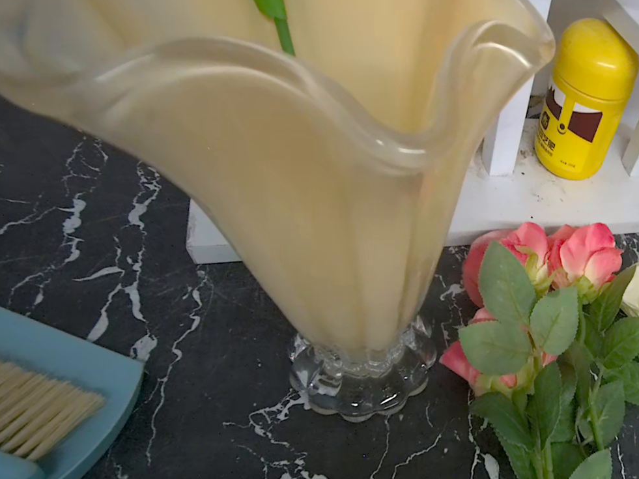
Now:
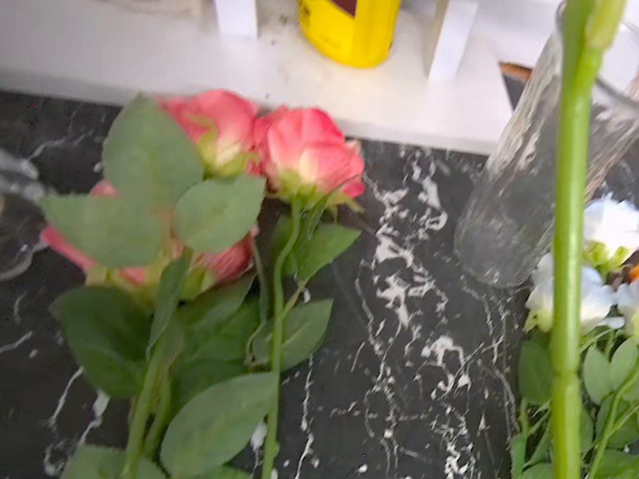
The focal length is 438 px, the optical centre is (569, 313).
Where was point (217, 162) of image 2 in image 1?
[536, 280]
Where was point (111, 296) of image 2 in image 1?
[501, 400]
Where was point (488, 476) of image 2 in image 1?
out of view
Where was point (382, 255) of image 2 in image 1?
hidden
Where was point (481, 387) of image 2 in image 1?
out of view
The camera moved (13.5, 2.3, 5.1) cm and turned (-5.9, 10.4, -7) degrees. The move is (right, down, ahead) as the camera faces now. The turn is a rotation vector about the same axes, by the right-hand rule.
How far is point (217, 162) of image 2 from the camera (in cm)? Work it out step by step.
Same point in image 1: (536, 280)
Lens distortion: small, but non-square pixels can throw off triangulation
Estimated depth: about 26.5 cm
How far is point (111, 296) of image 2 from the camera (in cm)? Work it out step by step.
Same point in image 1: (501, 400)
Lens distortion: small
Without the rotation = (501, 400) rotated by (5.9, -10.4, 7) degrees = (410, 343)
Shift in x = 410 - 111 = 299 px
Pixels from centre = 410 - 569 = -159 px
Depth = (focal length * move right - pixels from centre * move ahead) / shift = (438 * 13.5 - (-159) * 5.1) / 299 = (5913 - (-810.9)) / 299 = 6723.9 / 299 = 22.5 cm
